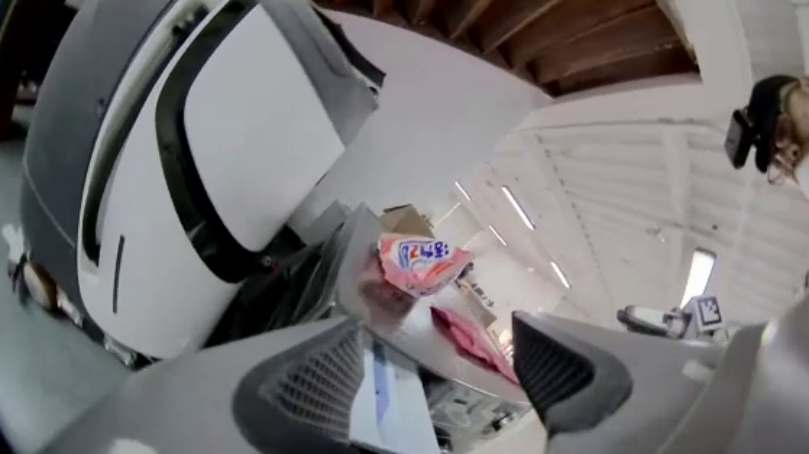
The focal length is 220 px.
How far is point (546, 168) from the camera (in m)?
2.604
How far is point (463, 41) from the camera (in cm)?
135.6
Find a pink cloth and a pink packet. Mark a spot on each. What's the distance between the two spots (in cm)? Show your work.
Pink cloth: at (453, 326), depth: about 46.1 cm
Pink packet: at (418, 266), depth: about 39.5 cm
Gap in the image plane: about 17.4 cm
Depth gap = 46.1 - 39.5 = 6.6 cm
Straight-line distance = sqrt(gap in the image plane^2 + depth gap^2) = sqrt(17.4^2 + 6.6^2) = 18.6 cm
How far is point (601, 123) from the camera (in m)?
1.319
